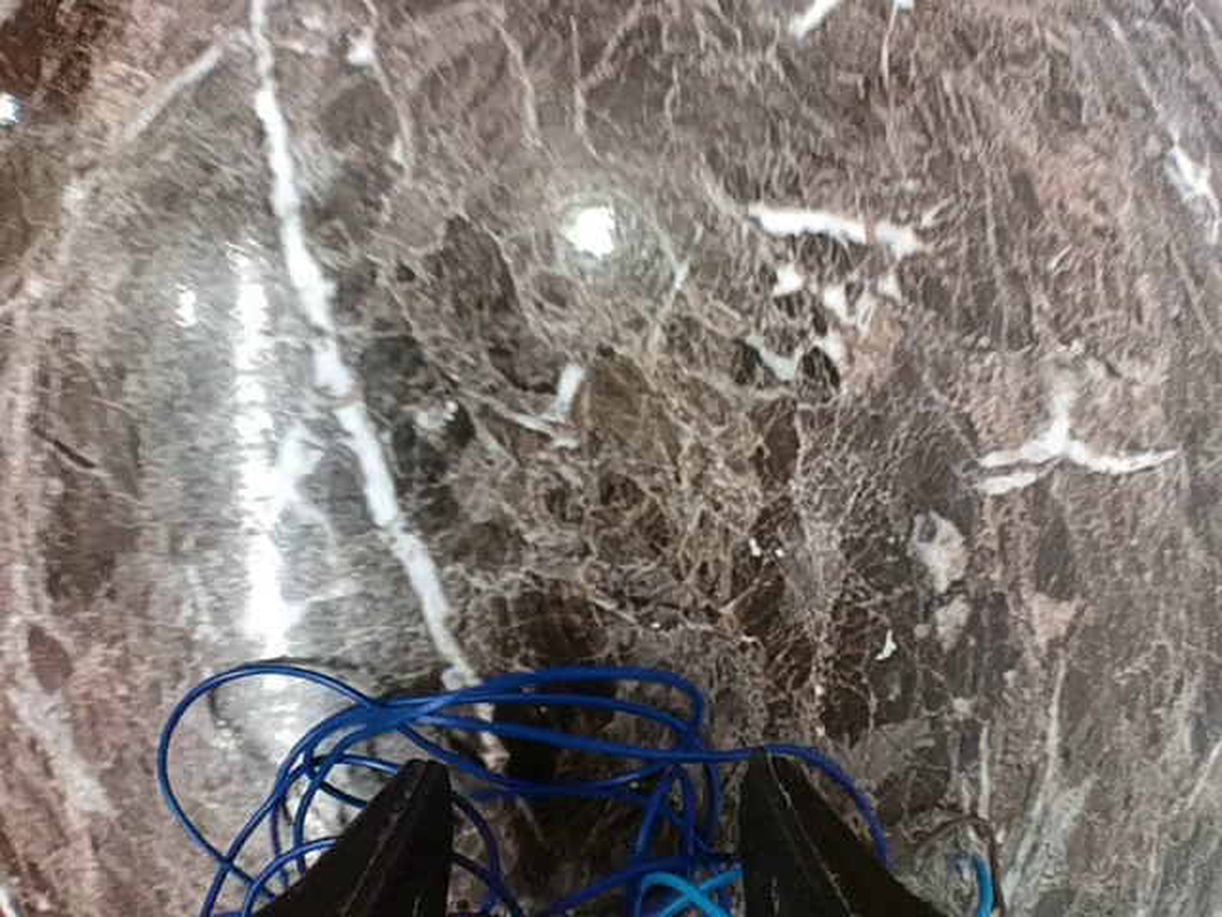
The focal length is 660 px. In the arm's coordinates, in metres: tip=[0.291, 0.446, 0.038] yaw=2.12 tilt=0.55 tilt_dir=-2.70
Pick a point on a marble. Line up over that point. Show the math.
Marble: pixel (757, 348)
Where the gripper would land: (588, 748)
Offset right in the picture ≈ 0.033 m
Offset up in the picture ≈ 0.075 m
Picture right, in the arm's axes = (cos(yaw), sin(yaw)) = (cos(2.12), sin(2.12)) = (-0.522, 0.853)
Picture up, in the arm's axes = (-sin(yaw), cos(yaw)) = (-0.853, -0.522)
Move = offset right × picture right + offset up × picture up = 0.033 × (-0.522, 0.853) + 0.075 × (-0.853, -0.522) = (-0.081, -0.011) m
New position = tip + move = (0.291, 0.446) + (-0.081, -0.011) = (0.210, 0.435) m
Length of the move = √((-0.081)² + (-0.011)²) = 0.082 m
Lined up already (within 0.02 m)? 0.082 ≥ 0.02, so no
